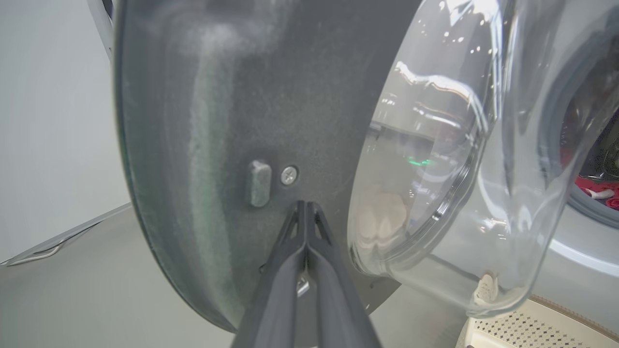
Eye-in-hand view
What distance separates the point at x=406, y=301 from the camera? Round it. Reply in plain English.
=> The point at x=406, y=301 lies at roughly 54 cm from the camera.
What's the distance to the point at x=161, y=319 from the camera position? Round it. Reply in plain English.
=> From the viewpoint of this photo, the point at x=161, y=319 is 50 cm away.
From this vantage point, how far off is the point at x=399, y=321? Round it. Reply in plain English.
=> Measured from the camera, the point at x=399, y=321 is 51 cm away.
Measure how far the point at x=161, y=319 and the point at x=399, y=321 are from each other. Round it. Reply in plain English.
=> Between the point at x=161, y=319 and the point at x=399, y=321, the distance is 52 cm.
